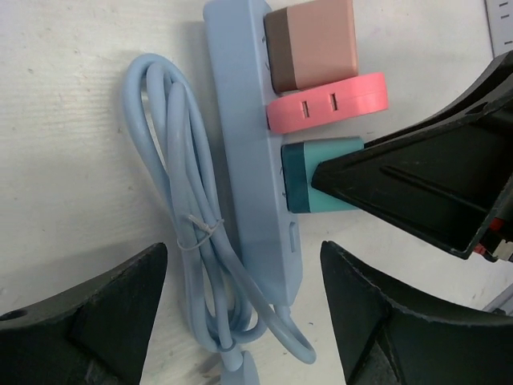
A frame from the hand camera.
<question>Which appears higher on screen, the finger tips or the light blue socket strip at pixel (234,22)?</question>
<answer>The light blue socket strip at pixel (234,22)</answer>
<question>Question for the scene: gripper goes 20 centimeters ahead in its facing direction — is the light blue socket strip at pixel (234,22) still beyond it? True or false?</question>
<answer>False</answer>
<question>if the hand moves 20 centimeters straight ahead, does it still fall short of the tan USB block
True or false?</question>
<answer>False</answer>
